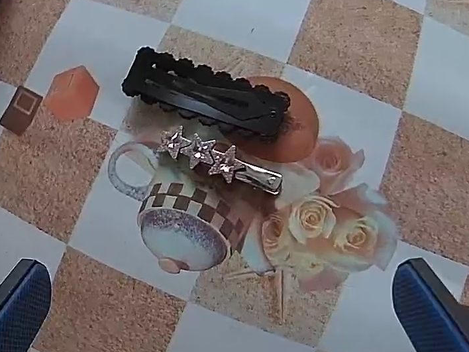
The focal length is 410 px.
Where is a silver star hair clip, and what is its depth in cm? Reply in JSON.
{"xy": [199, 151], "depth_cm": 19.4}
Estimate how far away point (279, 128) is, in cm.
20.2
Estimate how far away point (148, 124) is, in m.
0.206
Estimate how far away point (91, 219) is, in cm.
19.6
